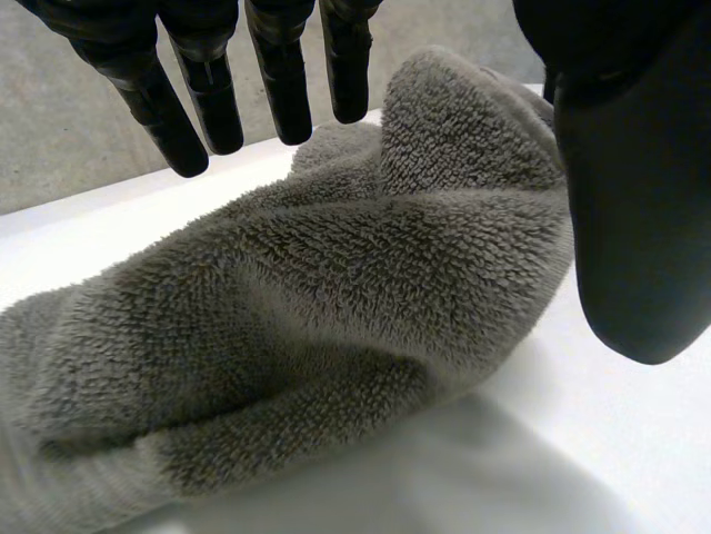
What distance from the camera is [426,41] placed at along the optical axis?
82.9 centimetres

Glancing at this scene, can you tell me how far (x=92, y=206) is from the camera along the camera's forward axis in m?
0.563

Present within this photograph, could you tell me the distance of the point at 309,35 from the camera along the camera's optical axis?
715 millimetres

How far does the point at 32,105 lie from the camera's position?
0.568 meters

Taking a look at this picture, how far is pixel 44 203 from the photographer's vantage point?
1.992 feet

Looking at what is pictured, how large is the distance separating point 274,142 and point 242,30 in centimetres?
17.1

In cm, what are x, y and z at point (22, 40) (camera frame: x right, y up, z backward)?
(-41.8, 28.8, -54.3)

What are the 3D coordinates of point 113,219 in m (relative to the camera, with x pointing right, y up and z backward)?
(-0.285, 0.060, -0.508)

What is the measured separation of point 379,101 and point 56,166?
1.776ft

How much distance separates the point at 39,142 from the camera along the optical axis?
0.584 metres

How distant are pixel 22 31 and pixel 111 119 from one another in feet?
0.429

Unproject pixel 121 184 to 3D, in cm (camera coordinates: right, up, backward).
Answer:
(-34.2, 12.6, -63.0)

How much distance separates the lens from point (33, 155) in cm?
58.6

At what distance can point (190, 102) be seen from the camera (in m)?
0.658

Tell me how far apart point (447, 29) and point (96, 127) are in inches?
25.55

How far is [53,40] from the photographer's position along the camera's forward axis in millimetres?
558
